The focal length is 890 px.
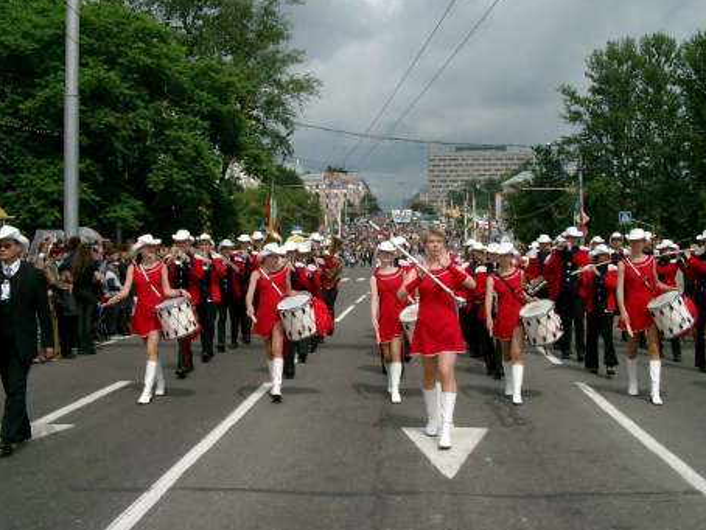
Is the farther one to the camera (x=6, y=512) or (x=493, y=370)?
(x=493, y=370)

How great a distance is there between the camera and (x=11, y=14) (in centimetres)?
3689

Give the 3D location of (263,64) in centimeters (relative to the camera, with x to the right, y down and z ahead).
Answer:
(-526, -1181, 5262)

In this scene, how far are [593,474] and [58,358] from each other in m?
11.3

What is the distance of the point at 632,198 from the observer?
72.3 metres

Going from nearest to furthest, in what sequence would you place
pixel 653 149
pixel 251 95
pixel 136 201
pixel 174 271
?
pixel 174 271, pixel 136 201, pixel 251 95, pixel 653 149

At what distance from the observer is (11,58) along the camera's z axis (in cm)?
3552

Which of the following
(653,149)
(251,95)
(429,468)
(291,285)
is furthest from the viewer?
(653,149)

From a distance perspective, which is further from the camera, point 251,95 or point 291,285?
point 251,95

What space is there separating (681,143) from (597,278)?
203 feet

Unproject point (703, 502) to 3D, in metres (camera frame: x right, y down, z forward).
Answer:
(2.48, 1.69, 6.27)

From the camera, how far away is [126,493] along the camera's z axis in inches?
262

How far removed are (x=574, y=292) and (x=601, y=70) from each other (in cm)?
6405

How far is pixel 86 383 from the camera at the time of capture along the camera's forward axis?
498 inches

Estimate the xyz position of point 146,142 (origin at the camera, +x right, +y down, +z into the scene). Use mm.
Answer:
(-8706, -5197, 37973)

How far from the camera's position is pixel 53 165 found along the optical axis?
114 feet

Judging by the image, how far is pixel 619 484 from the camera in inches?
267

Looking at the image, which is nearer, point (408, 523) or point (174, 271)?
point (408, 523)

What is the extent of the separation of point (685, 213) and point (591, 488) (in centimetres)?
6728

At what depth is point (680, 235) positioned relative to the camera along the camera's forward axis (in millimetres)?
70298

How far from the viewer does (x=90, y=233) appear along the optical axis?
24.9 meters

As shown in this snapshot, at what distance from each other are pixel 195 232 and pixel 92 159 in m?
7.07

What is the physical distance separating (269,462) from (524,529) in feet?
8.44
